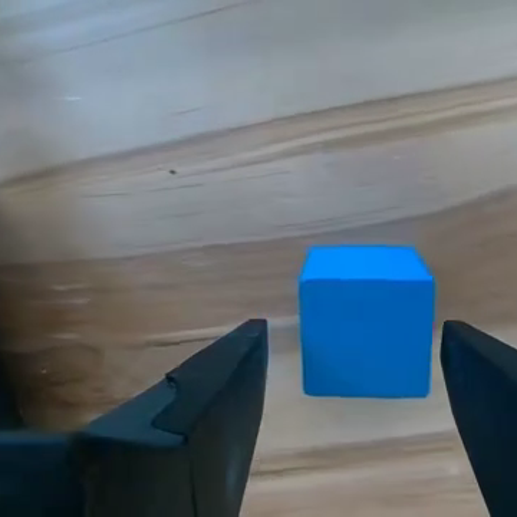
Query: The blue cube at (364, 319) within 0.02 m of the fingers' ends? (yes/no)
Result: Yes.
